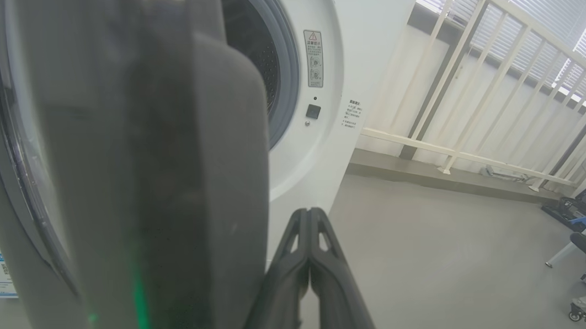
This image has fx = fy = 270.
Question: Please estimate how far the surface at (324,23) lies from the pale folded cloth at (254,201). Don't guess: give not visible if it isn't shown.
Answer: not visible

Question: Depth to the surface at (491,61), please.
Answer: About 127 cm

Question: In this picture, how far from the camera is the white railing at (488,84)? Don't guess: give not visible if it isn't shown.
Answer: About 134 cm

